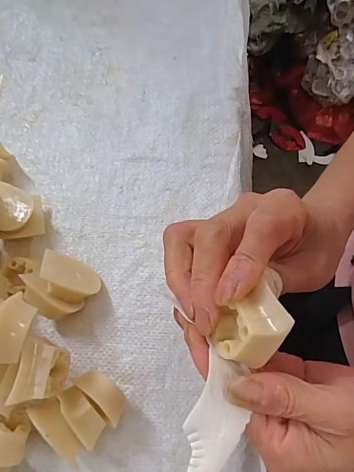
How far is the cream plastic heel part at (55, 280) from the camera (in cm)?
29.5
